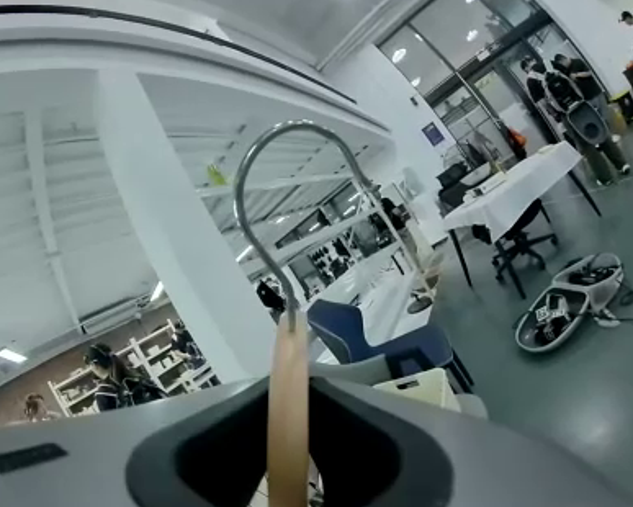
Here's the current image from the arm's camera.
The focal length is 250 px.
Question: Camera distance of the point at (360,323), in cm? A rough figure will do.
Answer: About 128 centimeters.

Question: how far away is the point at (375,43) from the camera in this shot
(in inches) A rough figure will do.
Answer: About 181 inches.

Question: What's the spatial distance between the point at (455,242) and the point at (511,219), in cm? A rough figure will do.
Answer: About 68 centimeters.

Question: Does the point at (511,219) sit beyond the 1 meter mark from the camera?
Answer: Yes.

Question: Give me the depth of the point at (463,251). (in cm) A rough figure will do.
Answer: About 340 centimeters.

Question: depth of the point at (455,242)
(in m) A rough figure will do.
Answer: About 2.13 meters.

